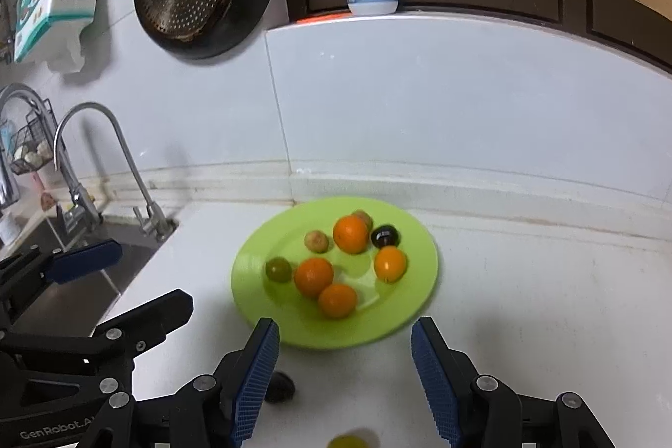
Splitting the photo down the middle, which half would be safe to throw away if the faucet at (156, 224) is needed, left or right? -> Right.
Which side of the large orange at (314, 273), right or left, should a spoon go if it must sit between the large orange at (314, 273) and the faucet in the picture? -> Left.
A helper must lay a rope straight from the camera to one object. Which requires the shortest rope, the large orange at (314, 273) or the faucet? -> The large orange.
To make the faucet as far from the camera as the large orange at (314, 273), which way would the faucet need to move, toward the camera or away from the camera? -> Toward the camera.
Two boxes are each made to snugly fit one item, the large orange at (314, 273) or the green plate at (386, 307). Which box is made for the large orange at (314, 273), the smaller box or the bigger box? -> The smaller box.
